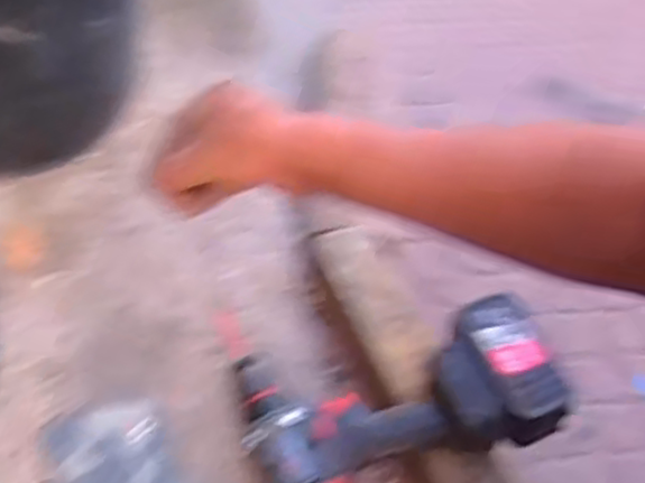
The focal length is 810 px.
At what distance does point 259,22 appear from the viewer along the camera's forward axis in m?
0.987

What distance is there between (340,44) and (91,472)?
0.668m

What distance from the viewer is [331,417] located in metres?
0.638

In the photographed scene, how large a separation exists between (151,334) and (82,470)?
0.838 feet

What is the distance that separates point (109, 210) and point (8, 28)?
0.214 m

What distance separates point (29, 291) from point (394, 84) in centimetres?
51.6

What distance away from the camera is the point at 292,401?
0.652 meters

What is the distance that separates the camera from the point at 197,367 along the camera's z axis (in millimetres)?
708

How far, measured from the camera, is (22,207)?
74.6 centimetres

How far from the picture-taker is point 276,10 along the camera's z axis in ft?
3.355

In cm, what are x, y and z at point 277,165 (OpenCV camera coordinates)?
(-3.1, -5.3, 55.7)

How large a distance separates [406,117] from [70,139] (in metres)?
0.418

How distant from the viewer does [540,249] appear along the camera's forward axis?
1.612 ft

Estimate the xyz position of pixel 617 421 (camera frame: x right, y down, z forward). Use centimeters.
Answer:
(27.8, 17.1, 77.8)

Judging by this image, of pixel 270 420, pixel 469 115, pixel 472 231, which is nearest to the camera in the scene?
pixel 472 231

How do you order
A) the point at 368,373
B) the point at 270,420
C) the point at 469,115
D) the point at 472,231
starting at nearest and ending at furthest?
the point at 472,231 < the point at 270,420 < the point at 368,373 < the point at 469,115

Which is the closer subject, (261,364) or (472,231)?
(472,231)

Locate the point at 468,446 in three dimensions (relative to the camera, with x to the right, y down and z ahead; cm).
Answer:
(11.5, 16.3, 64.6)

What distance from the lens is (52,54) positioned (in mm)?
674

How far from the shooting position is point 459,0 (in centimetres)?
114.8

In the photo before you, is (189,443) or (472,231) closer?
(472,231)

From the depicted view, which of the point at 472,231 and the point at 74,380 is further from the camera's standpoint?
the point at 74,380

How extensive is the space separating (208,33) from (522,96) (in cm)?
41.1
